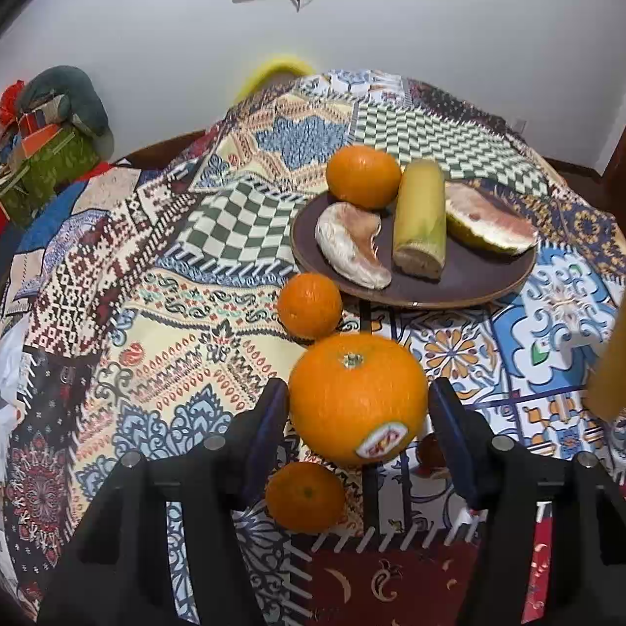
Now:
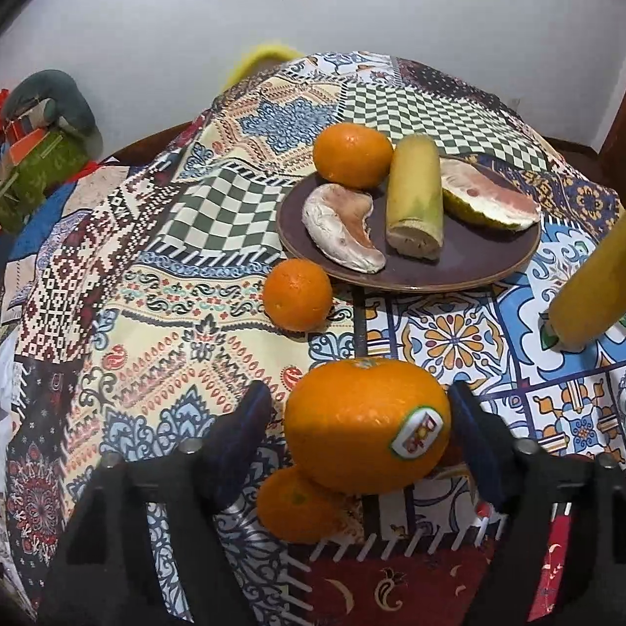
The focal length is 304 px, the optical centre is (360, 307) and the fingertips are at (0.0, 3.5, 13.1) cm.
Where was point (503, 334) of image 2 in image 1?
[497, 349]
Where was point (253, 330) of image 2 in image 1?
[267, 336]
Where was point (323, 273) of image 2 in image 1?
[334, 287]
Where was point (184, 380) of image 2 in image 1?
[200, 379]
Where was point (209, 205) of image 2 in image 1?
[226, 216]
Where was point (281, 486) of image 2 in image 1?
[290, 481]
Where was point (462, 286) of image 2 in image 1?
[461, 304]
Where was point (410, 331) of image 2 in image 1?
[411, 343]
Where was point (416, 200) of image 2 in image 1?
[421, 223]
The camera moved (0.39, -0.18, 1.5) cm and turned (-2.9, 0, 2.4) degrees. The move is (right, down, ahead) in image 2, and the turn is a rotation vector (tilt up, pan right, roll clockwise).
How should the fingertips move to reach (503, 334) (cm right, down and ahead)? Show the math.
Same point in image 1: (497, 349)
Lens distortion: small
Without the rotation = (497, 349) rotated by (2.9, 0, -2.4) degrees = (498, 328)
Disparity in y = 328 − 334 = -6 px, too small to triangulate
Depth ≈ 15.8 cm
Right of the camera ≈ 8.1 cm
Down from the camera ≈ 1.5 cm
From the fingertips = (right, down, depth) − fingertips = (8.1, 1.5, 15.8) − (0.0, 3.5, 13.1) = (8.1, -2.0, 2.7) cm
Between the fingers? no
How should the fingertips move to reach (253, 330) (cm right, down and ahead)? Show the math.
Same point in image 1: (267, 336)
Lens distortion: too large to triangulate
Depth ≈ 15.3 cm
Right of the camera ≈ -5.7 cm
Down from the camera ≈ 1.2 cm
From the fingertips = (right, down, depth) − fingertips = (-5.7, 1.2, 15.3) − (0.0, 3.5, 13.1) = (-5.7, -2.3, 2.2) cm
Between the fingers? no
